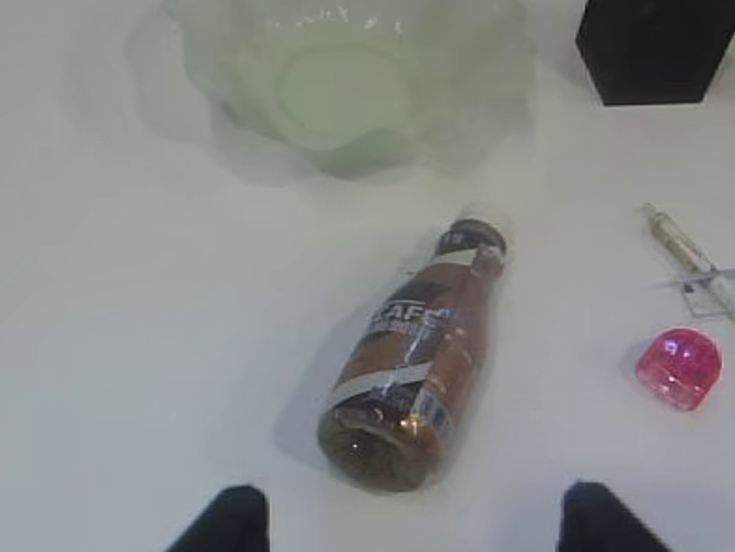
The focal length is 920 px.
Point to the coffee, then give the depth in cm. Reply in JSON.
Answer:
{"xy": [413, 359], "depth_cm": 40.0}

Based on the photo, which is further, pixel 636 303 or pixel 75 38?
pixel 75 38

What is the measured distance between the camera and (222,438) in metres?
0.432

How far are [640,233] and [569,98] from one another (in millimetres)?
121

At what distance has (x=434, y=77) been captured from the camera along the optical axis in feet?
1.989

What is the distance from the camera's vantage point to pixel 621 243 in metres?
0.536

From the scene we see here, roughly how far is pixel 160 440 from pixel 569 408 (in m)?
0.200

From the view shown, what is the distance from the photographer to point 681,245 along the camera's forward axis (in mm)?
527

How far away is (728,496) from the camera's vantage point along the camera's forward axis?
17.19 inches

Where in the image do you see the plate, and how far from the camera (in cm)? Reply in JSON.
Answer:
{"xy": [340, 30], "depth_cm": 62.7}

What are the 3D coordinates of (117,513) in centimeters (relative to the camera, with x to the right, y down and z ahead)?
(-10.9, 10.4, 40.4)

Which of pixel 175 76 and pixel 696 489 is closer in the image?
pixel 696 489

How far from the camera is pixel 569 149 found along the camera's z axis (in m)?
0.583

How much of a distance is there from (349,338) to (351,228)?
77mm

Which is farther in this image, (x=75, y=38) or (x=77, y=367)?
(x=75, y=38)

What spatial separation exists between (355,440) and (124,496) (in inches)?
4.16

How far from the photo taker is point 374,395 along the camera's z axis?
0.388 meters

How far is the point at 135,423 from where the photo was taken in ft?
1.419

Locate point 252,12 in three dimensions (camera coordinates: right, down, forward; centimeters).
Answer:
(-7.3, -16.7, 59.8)
